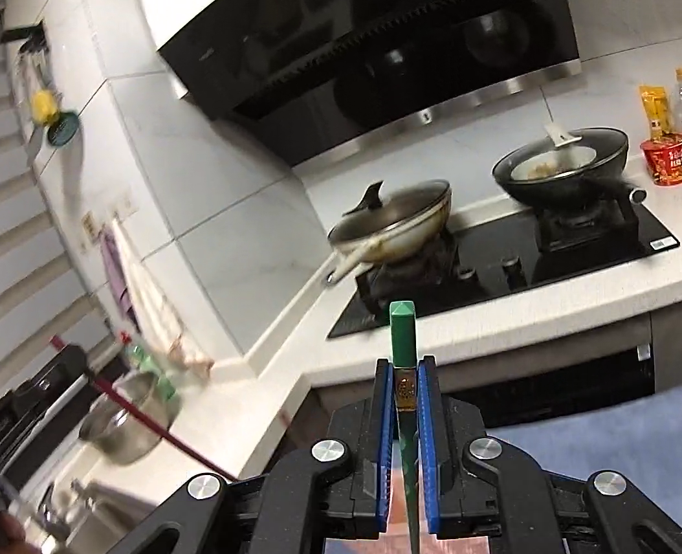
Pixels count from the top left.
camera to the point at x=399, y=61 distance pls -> The depth is 87.0 cm.
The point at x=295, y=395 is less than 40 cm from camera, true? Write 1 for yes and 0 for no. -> 0
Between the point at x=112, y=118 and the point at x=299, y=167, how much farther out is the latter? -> That's about 47.6 cm.
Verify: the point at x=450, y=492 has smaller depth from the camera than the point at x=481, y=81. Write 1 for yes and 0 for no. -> 1
